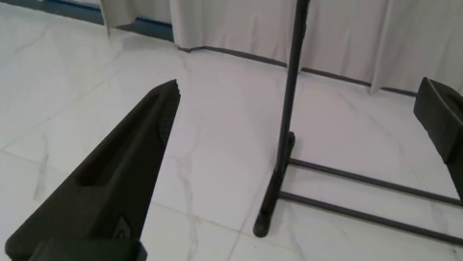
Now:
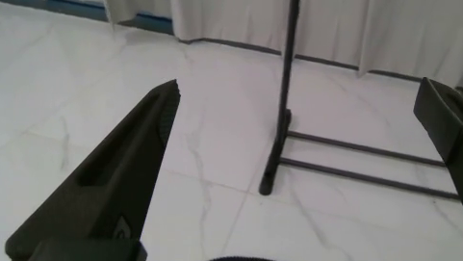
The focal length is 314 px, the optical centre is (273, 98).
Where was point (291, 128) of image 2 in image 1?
[293, 155]
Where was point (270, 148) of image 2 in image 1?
[268, 179]
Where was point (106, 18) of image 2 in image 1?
[102, 22]
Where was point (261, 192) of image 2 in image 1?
[256, 233]
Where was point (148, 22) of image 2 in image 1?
[148, 27]
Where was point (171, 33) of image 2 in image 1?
[171, 39]
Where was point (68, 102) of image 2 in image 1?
[53, 116]
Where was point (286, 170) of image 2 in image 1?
[285, 207]
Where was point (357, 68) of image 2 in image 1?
[369, 85]
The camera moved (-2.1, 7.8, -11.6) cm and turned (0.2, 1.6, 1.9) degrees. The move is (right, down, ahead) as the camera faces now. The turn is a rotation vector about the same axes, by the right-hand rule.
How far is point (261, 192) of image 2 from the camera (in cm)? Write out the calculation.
Same point in image 1: (256, 233)
Lens distortion: small
With the camera's turn undone = (256, 233) rotated by (-0.2, -1.6, -1.9) degrees = (252, 235)
Parallax in y = 235 - 192 = 43 px
Pixels from centre = 235 - 98 = 137 px
Depth = (focal length * move down - pixels from centre * move ahead) / parallax = (314 * 7.8 - 137 * (-11.6)) / 43 = (2449.2 - (-1589.2)) / 43 = 4038.4 / 43 = 93.9 cm
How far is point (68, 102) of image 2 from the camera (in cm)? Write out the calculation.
Same point in image 1: (53, 116)
Lens distortion: small
With the camera's turn undone = (53, 116) rotated by (-0.2, -1.6, -1.9) degrees = (40, 125)
Parallax in x = 40 - 68 = -28 px
Pixels from centre = 40 - 273 = -233 px
Depth = (focal length * move right - pixels from centre * move ahead) / parallax = (314 * (-2.1) - (-233) * (-11.6)) / (-28) = (-659.4 - 2702.8) / (-28) = -3362.2 / (-28) = 120.1 cm
